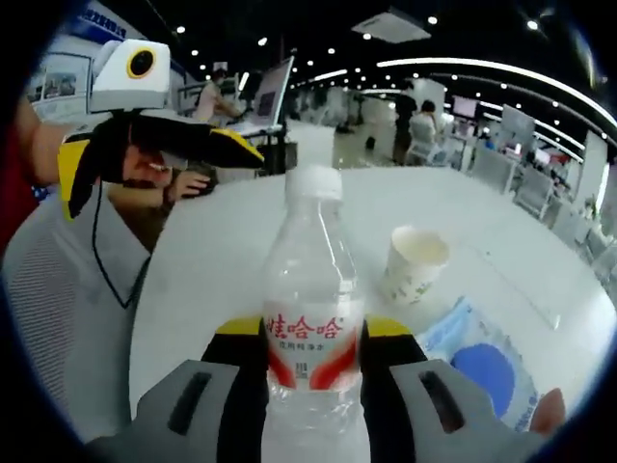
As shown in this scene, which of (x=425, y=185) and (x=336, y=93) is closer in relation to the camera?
(x=425, y=185)

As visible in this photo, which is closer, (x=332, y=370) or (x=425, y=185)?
(x=332, y=370)

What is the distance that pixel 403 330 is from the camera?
3.29 inches

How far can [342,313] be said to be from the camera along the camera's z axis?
0.280ft

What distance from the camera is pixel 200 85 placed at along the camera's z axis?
126.84 inches

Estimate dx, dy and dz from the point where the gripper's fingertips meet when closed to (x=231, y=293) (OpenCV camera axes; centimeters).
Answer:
(-11.3, 2.8, 10.6)

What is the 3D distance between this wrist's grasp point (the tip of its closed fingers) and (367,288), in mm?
135

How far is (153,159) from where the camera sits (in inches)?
5.89

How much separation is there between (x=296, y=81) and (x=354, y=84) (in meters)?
1.454

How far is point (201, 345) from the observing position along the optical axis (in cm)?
16.7

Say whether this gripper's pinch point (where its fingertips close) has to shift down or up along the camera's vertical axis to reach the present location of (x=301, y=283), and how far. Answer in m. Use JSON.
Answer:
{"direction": "up", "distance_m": 0.031}

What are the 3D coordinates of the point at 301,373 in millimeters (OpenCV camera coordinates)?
(-5, 68, 77)

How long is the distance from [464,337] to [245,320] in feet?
0.747

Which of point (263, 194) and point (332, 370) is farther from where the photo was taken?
point (263, 194)

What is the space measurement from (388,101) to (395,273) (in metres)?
5.147

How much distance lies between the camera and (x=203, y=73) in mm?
3166

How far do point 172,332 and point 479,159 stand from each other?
2607 mm

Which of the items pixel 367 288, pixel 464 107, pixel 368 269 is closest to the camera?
pixel 367 288

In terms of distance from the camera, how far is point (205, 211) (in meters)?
0.410

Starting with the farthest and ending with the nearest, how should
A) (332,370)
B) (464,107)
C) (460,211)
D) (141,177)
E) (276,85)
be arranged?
(464,107) > (276,85) > (460,211) > (141,177) > (332,370)

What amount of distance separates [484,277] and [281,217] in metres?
0.392

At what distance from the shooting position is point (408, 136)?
8.886 feet

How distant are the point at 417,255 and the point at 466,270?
0.171m

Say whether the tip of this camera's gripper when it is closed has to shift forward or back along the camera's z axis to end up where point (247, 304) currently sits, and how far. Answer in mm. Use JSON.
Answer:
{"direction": "forward", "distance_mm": 94}

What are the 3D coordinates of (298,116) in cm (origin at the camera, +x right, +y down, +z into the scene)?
(-36.5, -279.4, 460.3)

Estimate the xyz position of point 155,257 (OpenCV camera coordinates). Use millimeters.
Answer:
(-272, 51, 275)

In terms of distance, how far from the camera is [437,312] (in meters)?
0.207
